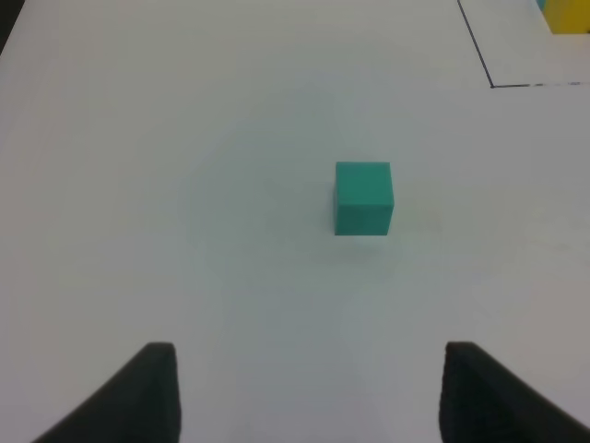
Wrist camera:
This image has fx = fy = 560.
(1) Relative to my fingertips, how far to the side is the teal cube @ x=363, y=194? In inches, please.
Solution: Right 1.7 inches.
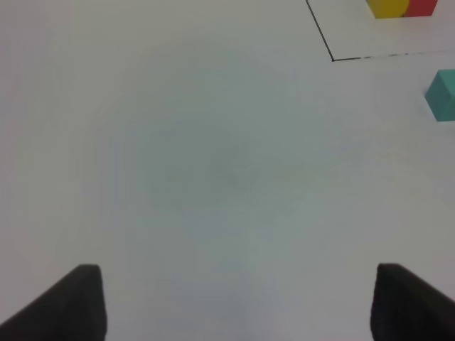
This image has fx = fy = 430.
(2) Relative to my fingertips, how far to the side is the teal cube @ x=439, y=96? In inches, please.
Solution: Right 8.7 inches.
